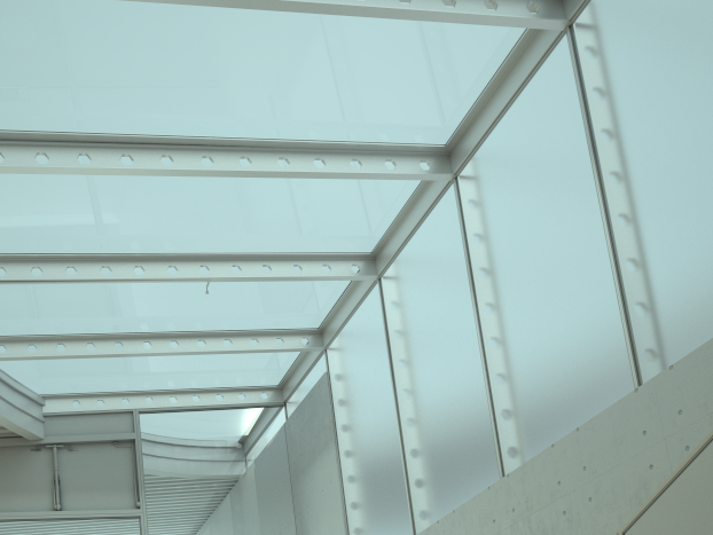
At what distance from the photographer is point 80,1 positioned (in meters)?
6.35

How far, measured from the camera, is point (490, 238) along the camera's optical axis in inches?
309

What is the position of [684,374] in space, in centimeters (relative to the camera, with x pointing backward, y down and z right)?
(-551, 58, 180)

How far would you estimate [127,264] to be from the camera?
9.07 meters

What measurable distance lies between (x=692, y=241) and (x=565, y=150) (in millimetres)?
1521

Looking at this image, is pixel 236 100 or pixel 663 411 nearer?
pixel 663 411

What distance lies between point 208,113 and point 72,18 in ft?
4.30

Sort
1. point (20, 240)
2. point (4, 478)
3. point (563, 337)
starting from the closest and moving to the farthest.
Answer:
point (563, 337) → point (20, 240) → point (4, 478)

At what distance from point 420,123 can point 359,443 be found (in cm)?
347

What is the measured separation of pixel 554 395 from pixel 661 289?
4.00 ft

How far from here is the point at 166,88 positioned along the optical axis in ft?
23.6

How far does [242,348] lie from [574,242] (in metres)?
5.08

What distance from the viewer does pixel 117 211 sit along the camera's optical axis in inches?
330

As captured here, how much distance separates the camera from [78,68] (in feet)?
22.4

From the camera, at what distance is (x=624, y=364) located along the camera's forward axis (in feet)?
20.0

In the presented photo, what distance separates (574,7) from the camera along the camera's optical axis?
704 cm

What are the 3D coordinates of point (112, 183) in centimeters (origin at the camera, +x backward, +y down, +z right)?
(-804, -63, -190)

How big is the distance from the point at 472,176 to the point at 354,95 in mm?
1182

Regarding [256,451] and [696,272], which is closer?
[696,272]

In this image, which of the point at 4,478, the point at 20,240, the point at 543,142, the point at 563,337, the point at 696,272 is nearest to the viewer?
the point at 696,272

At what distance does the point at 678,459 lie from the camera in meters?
5.46

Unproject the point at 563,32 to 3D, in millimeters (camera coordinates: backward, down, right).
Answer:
(-7166, -1441, 1331)

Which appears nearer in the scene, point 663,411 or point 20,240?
point 663,411
